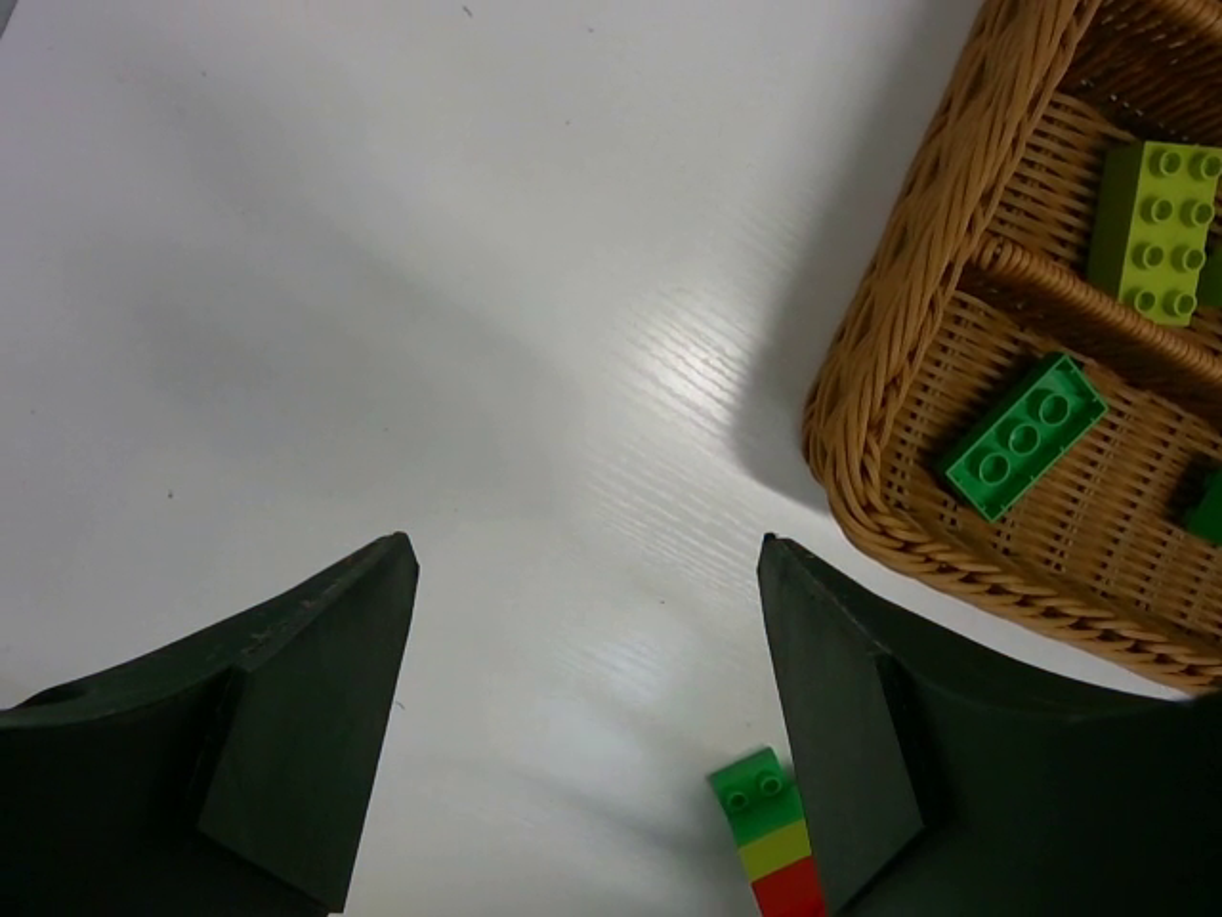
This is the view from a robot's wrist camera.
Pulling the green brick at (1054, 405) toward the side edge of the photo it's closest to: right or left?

right

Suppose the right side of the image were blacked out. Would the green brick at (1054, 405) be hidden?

yes

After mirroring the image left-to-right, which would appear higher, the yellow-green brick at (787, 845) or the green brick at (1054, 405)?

the green brick

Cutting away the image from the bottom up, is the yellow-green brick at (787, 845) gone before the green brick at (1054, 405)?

yes

